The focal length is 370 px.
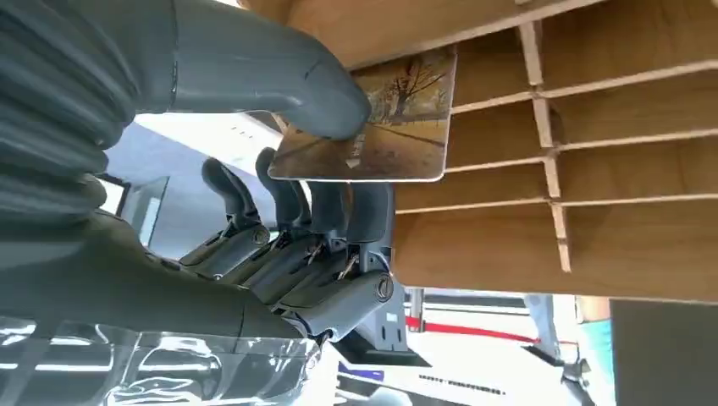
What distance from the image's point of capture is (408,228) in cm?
23.8

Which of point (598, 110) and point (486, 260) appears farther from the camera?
point (486, 260)

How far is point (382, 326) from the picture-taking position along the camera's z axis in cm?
141.2

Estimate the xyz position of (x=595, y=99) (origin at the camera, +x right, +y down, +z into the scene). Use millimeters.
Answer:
(83, -37, 127)

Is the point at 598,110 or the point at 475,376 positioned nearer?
the point at 598,110

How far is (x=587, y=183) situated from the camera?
0.143 metres

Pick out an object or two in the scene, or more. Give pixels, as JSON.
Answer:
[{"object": "card", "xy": [372, 127]}]

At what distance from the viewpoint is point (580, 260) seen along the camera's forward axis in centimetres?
17.9

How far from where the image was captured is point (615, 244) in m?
0.174

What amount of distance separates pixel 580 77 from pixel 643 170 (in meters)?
0.053

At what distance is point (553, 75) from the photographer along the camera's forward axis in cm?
11.3

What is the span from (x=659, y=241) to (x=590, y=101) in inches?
3.34

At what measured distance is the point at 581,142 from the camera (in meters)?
0.125

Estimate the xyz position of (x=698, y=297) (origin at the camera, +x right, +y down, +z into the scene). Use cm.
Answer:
(14.2, 3.8, 15.2)

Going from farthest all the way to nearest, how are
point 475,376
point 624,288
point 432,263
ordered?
point 475,376 → point 432,263 → point 624,288

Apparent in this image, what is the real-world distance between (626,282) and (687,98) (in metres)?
0.089

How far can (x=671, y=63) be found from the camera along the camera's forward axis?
0.319 ft

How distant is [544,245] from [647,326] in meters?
0.100
